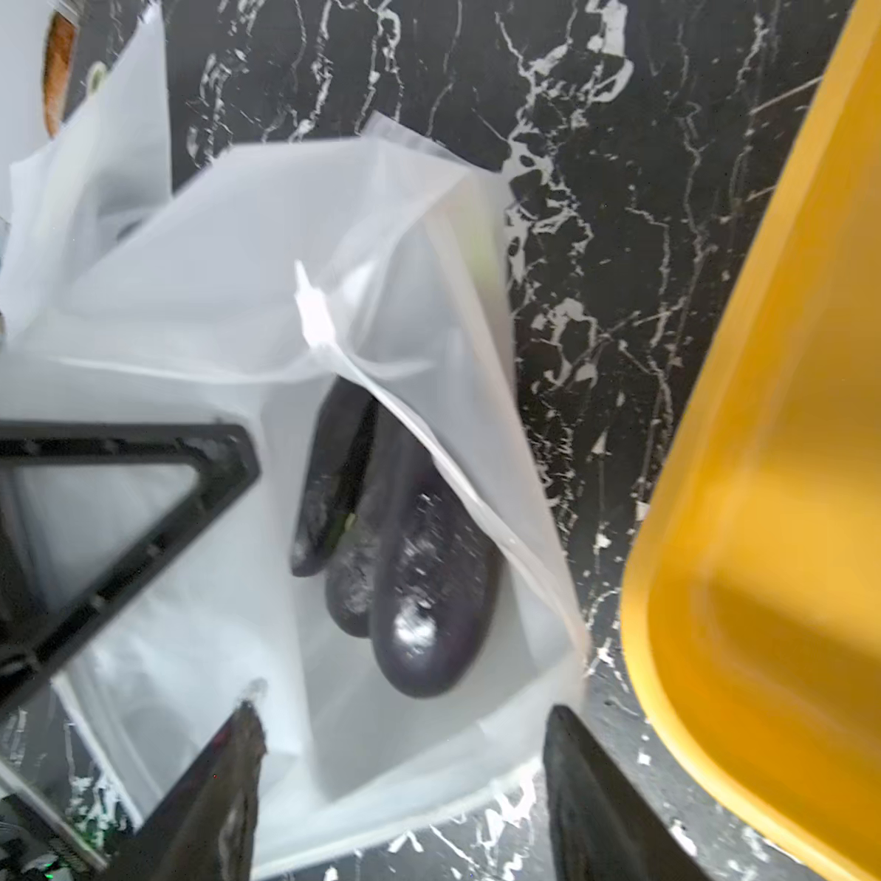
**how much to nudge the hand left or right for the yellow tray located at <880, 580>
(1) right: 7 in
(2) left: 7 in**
1

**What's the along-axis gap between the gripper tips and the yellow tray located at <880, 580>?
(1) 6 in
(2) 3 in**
2

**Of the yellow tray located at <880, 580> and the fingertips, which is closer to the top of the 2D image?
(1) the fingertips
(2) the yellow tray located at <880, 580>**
2

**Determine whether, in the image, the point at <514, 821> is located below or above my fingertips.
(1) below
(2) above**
1

